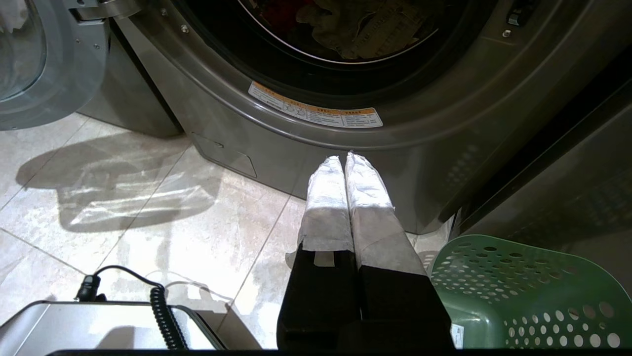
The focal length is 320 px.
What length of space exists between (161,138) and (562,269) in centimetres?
97.5

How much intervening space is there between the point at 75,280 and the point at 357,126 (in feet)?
2.447

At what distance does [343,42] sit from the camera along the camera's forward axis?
0.674 meters

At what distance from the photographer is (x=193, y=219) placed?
0.811 m

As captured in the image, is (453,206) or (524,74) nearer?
(524,74)

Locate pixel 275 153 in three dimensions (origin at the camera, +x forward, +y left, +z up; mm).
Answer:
(656, 87, 54)

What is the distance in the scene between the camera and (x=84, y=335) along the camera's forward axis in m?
0.463

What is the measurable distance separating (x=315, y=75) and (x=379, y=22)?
0.676 feet

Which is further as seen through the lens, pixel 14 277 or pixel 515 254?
pixel 14 277

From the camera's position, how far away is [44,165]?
0.882m

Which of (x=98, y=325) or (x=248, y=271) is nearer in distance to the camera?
(x=98, y=325)

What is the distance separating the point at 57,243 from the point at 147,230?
0.222m

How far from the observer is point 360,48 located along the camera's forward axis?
2.139ft

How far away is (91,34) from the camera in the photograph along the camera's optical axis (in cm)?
43.9

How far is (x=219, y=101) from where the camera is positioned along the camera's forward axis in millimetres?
583

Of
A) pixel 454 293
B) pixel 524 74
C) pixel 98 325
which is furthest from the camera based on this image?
pixel 454 293

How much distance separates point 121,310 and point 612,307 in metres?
0.718

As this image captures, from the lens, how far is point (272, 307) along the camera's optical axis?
0.716 metres

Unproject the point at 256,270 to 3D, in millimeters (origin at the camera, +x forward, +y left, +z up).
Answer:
(753, 146, -215)

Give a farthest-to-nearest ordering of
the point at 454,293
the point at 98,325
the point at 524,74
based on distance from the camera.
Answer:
the point at 454,293
the point at 98,325
the point at 524,74

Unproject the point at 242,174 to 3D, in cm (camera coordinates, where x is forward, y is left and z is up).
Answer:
(83.9, 19.9, 1.4)

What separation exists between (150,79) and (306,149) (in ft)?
1.337

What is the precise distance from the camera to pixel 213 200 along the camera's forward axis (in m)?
0.835
